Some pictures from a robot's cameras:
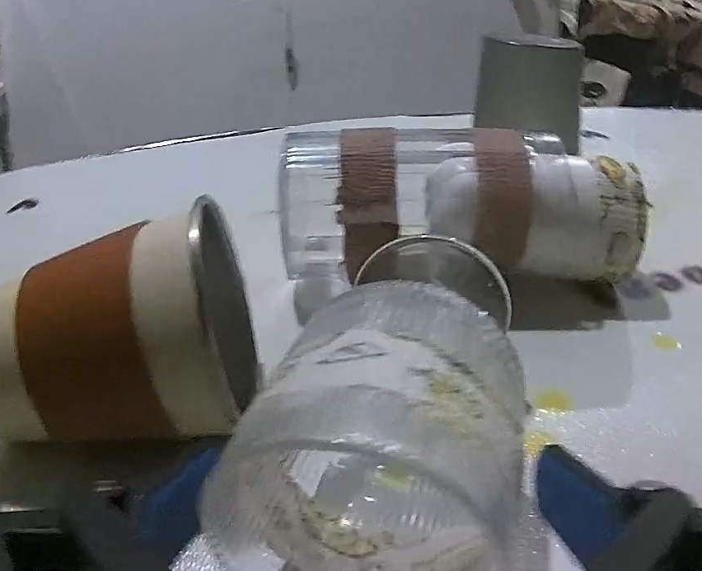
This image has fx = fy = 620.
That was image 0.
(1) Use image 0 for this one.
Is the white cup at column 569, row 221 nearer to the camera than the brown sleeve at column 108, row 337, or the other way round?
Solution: brown sleeve
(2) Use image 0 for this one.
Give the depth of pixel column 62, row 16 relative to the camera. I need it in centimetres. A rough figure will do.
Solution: 97
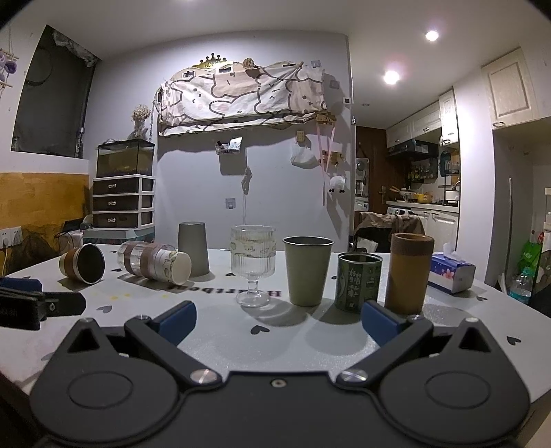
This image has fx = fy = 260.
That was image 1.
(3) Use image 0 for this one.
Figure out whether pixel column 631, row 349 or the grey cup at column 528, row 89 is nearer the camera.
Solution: pixel column 631, row 349
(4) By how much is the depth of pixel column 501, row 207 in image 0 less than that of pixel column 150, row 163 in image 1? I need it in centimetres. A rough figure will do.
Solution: 105
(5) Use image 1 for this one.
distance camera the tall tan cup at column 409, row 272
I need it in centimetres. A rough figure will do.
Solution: 36
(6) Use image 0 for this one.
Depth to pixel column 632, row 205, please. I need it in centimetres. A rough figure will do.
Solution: 27
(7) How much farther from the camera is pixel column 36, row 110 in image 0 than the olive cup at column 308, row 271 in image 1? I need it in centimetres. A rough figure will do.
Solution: 64
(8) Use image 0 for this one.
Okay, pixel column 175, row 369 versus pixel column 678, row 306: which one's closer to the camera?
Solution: pixel column 175, row 369
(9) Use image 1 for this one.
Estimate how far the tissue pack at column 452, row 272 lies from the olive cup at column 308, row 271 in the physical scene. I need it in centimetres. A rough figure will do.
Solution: 29
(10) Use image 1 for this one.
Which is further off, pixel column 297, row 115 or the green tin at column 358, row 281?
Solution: pixel column 297, row 115
